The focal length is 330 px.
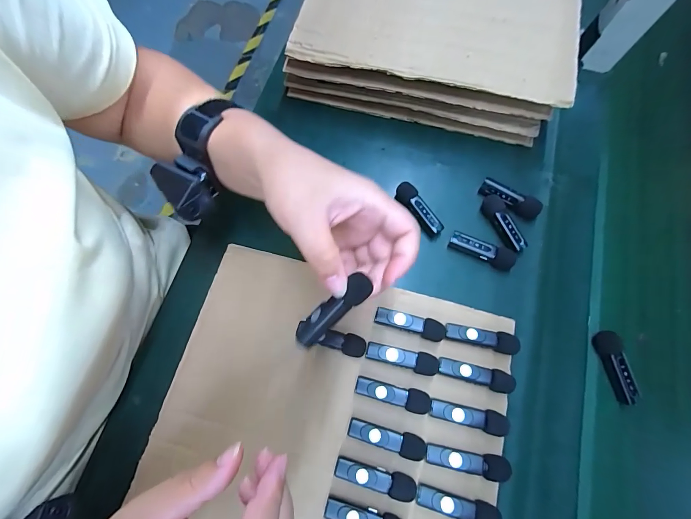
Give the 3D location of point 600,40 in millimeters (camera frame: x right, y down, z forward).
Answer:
(289, -247, 370)

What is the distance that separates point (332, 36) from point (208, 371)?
14.47 inches

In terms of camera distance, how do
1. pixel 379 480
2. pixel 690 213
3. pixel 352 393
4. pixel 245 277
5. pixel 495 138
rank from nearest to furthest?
pixel 379 480 < pixel 352 393 < pixel 245 277 < pixel 495 138 < pixel 690 213

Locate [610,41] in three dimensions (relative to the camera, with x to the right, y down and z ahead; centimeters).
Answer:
(30.0, -24.6, 36.9)

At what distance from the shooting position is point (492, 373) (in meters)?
0.291

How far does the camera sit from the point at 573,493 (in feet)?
0.885

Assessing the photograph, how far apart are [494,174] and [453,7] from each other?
0.187m

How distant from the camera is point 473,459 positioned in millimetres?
267

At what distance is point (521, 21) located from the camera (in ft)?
1.158

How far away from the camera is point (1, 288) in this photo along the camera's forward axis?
0.169m

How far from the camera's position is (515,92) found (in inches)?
12.65

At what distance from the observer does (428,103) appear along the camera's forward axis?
0.365m

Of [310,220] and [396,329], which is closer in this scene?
[310,220]

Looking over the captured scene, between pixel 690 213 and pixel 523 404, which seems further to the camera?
pixel 690 213

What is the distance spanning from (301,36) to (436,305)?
32.0 centimetres

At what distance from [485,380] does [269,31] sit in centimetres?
165.5

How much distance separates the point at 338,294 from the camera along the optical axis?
0.697ft

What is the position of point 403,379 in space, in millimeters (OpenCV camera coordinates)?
(52, 109, 297)

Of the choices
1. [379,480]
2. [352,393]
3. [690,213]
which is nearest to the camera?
[379,480]

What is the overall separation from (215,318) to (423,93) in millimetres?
320

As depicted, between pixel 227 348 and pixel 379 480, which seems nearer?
pixel 379 480

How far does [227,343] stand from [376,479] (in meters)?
0.177

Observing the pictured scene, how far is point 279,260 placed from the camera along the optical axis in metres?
0.339
